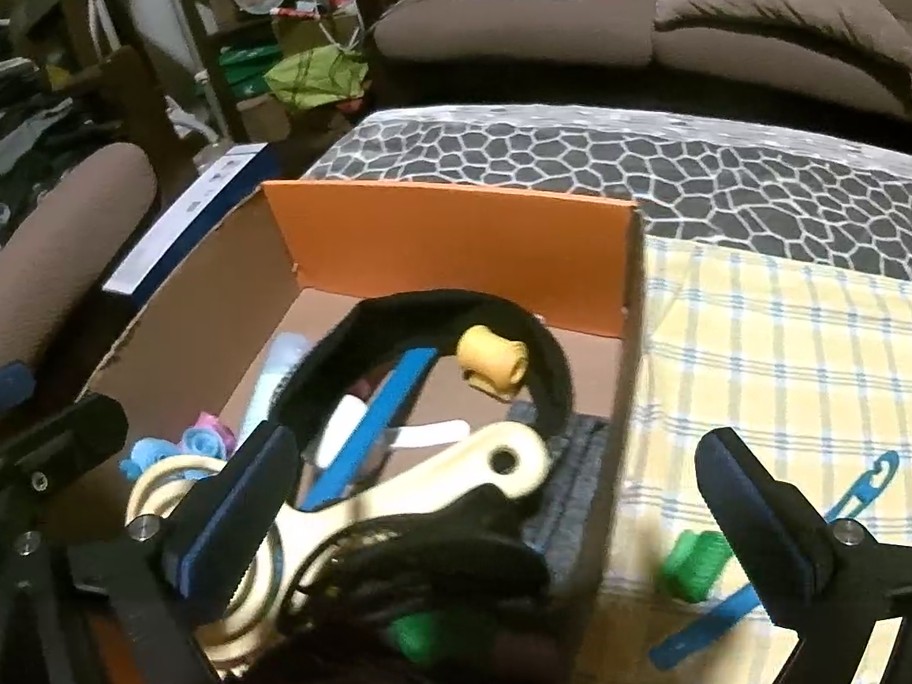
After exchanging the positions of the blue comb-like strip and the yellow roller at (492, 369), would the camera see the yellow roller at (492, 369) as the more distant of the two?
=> no
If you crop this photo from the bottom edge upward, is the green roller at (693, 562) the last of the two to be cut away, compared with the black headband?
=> no
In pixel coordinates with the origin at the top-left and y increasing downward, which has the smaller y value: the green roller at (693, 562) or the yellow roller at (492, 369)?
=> the yellow roller
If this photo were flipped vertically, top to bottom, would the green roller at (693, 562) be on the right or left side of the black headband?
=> right
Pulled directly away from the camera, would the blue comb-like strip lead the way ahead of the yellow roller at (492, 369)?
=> no
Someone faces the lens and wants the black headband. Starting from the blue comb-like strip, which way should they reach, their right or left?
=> right
